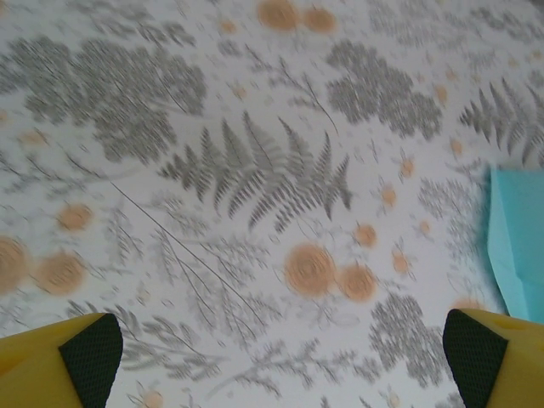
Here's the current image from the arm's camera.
Q: Where along the depth axis is the spot at pixel x=20, y=346, counting from the camera (metres)?
A: Looks like 0.072 metres.
Q: Where along the depth axis is the spot at pixel x=509, y=269, counting from the camera (metres)?
A: Looks like 0.293 metres.
Q: Where along the depth axis is the spot at pixel x=29, y=230, counting from the camera (metres)?
A: Looks like 0.224 metres.
Q: Where along the depth axis is the spot at pixel x=93, y=360, counting from the camera (metres)?
A: Looks like 0.082 metres.
Q: Where along the depth axis is the spot at pixel x=331, y=172, counting from the camera (metres)?
A: Looks like 0.284 metres.
Q: Where along the depth axis is the spot at pixel x=420, y=49, counting from the camera (metres)?
A: Looks like 0.340 metres.
Q: What's the depth of the spot at pixel x=148, y=206 in this frame (metres)?
A: About 0.245 metres from the camera.
Q: Not the pixel distance, the real one: how far is the spot at pixel x=148, y=206 from the spot at pixel x=93, y=360 (metres)?
A: Approximately 0.174 metres.
